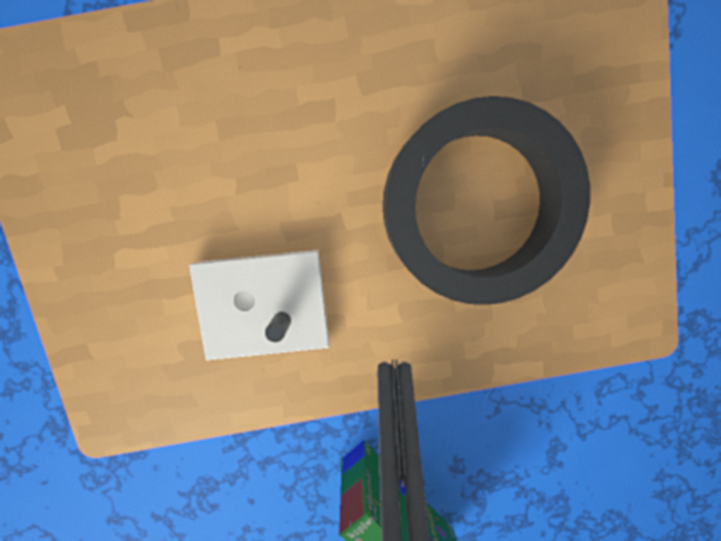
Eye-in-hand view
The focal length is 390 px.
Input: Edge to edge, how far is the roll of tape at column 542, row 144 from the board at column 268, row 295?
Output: 1.6 inches
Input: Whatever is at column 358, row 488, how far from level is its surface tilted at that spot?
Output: 90 deg
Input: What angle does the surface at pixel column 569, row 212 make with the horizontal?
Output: 0 deg
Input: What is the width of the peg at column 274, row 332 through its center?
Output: 0.4 inches
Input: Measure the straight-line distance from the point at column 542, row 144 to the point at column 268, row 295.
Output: 6.5 inches
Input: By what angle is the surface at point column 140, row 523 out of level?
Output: 0 deg
